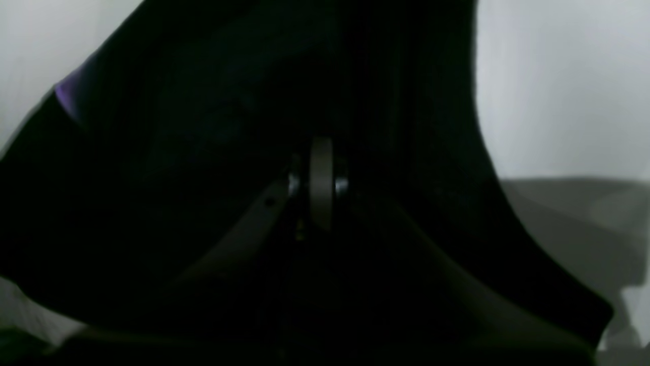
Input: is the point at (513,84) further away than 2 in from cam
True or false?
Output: true
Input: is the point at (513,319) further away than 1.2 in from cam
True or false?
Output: true
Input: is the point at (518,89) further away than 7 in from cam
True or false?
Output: false
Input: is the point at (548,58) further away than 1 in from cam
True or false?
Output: true
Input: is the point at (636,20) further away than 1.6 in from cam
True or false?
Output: true
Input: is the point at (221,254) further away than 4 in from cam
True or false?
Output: false
